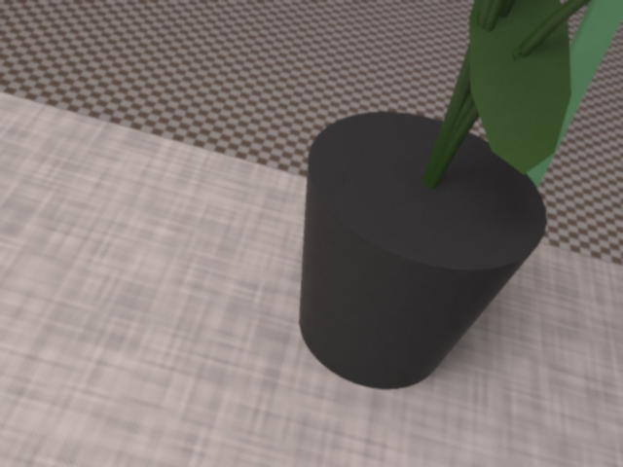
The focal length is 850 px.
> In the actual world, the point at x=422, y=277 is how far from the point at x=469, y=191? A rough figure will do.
roughly 4 cm
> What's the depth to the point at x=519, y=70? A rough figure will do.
It's roughly 24 cm from the lens.
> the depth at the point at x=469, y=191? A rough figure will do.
The camera is 29 cm from the point at x=469, y=191.
